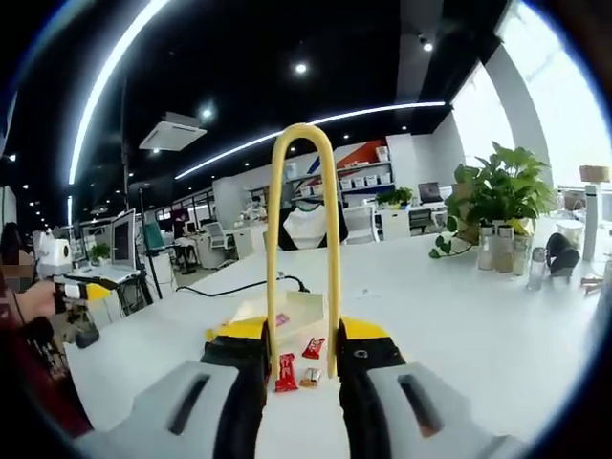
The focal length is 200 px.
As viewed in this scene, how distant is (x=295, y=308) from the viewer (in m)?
0.455

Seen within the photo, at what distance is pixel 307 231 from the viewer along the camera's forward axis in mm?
1234

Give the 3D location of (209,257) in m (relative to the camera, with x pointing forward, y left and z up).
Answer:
(3.914, 1.977, -0.629)

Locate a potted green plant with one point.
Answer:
[498, 195]

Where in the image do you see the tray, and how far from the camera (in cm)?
(288,312), 44.5 cm

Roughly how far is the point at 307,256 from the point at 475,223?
755 mm

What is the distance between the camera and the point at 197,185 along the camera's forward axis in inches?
219.12

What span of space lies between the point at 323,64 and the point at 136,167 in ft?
15.123

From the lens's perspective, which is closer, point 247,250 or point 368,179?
point 247,250

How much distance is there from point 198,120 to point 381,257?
10.767 ft

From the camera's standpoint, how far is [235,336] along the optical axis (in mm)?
78

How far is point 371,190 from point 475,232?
4.261 m

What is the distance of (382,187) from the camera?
14.750 feet

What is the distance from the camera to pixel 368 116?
380.1 cm

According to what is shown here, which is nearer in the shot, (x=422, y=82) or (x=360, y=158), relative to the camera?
(x=422, y=82)

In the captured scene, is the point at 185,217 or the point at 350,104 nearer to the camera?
the point at 350,104

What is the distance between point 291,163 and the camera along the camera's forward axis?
528.7 centimetres

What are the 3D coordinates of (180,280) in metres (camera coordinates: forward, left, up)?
(3.264, 2.368, -1.015)

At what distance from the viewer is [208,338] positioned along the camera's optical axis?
0.341 meters
